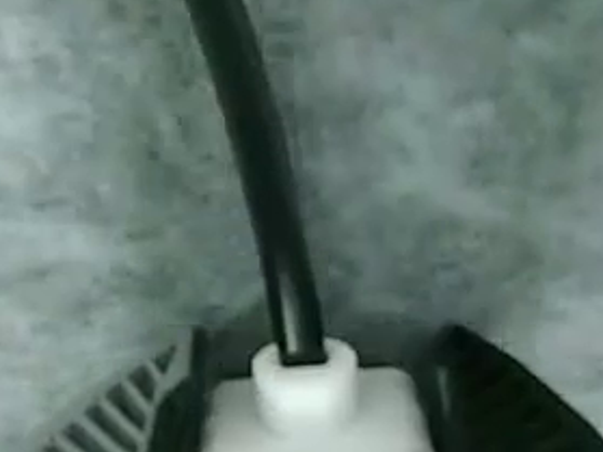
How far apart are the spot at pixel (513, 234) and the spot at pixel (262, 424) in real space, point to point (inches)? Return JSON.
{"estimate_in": 1.4}
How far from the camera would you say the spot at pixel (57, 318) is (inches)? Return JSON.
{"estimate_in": 4.6}
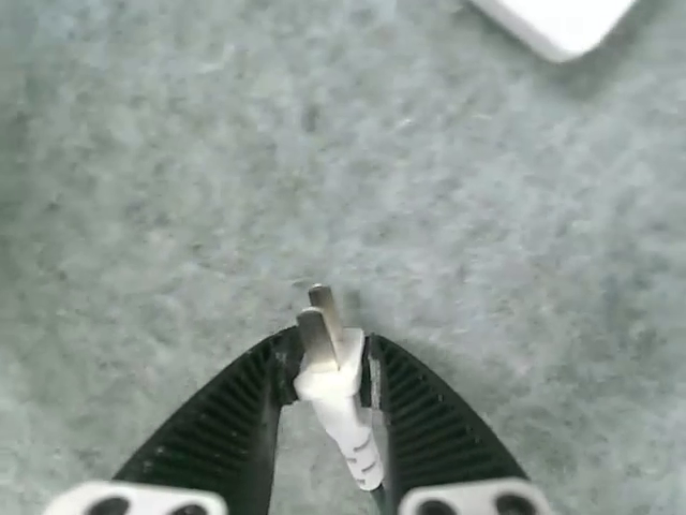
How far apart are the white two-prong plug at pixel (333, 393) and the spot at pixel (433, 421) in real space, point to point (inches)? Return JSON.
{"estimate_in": 1.1}
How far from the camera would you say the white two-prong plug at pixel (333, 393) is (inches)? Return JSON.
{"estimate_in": 4.5}
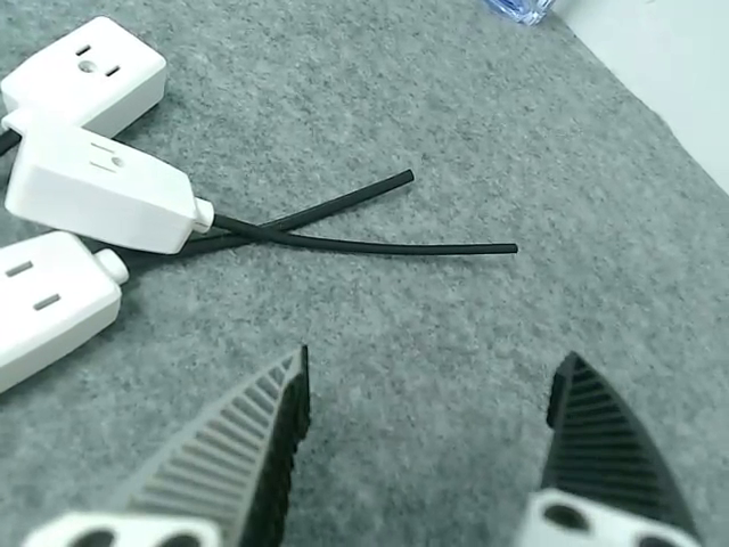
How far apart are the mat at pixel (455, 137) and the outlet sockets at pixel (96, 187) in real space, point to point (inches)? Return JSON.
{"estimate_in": 6.0}
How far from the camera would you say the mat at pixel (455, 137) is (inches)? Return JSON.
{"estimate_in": 8.9}
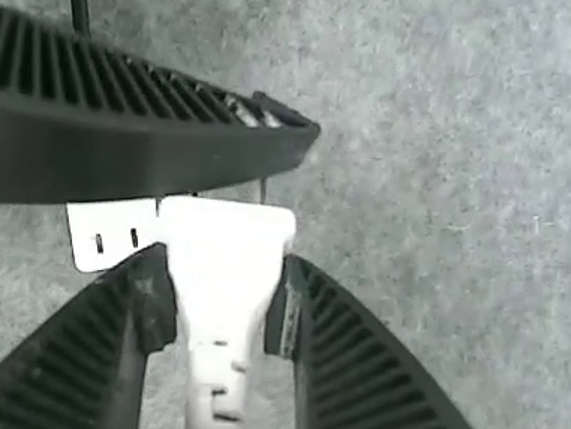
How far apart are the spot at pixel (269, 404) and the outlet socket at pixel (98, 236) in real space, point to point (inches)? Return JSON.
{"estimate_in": 3.8}
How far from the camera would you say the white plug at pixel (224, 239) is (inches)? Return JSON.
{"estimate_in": 4.9}
